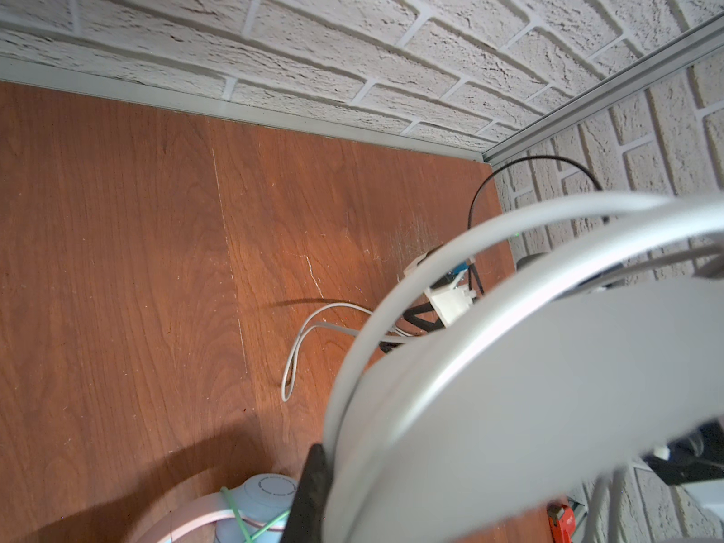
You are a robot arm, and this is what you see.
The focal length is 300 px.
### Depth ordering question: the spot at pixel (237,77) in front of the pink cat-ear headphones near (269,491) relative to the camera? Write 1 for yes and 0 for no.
0

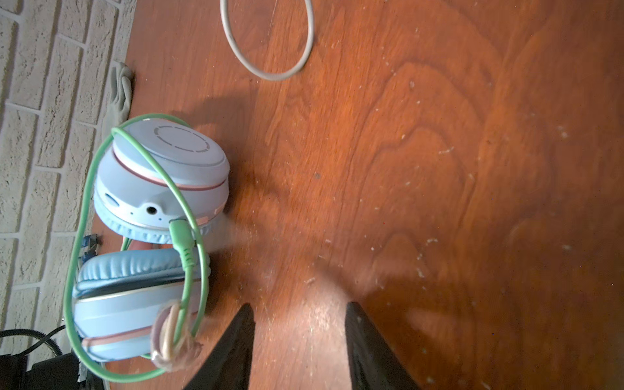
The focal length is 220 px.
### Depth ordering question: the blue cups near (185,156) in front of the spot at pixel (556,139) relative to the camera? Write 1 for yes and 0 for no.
0

